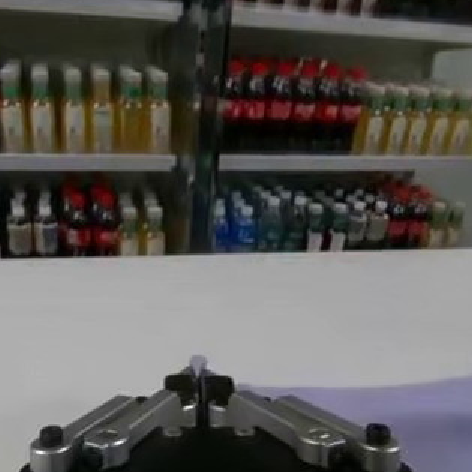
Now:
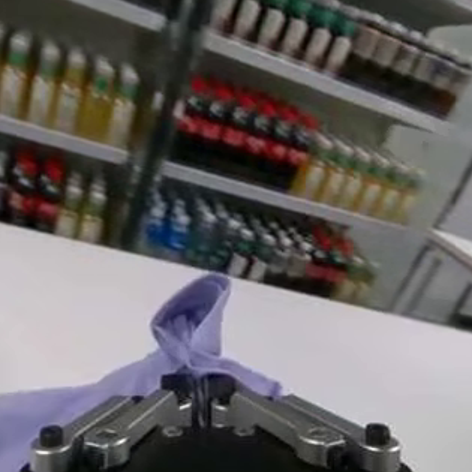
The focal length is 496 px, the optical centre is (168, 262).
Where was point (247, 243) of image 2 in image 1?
[319, 218]
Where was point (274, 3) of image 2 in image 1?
out of view
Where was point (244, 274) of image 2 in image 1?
[323, 251]
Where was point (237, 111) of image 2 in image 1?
[277, 82]
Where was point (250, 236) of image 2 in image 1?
[320, 209]
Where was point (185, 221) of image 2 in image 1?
[248, 212]
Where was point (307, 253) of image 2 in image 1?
[385, 212]
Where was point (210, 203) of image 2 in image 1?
[268, 186]
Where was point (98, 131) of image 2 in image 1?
[139, 142]
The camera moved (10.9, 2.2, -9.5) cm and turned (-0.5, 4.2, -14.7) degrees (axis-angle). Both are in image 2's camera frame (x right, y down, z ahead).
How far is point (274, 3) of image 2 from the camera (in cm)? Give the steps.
Match in image 1: out of view, so can't triangulate
Estimated depth ≈ 131.6 cm
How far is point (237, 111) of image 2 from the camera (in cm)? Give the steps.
Match in image 1: (277, 82)
Lens distortion: small
Corrected for the turn = (277, 82) rotated by (0.5, -4.2, 14.7) degrees = (282, 109)
Parallax in x = 282 − 237 = 45 px
Pixels from centre = 282 − 168 = 114 px
Depth = (focal length × move right − pixels from centre × move ahead) ÷ parallax = (496 × 10.9 − 114 × (-9.5)) ÷ 45 = (5406.4 − (-1083)) ÷ 45 = 6489.4 ÷ 45 = 144.2 cm
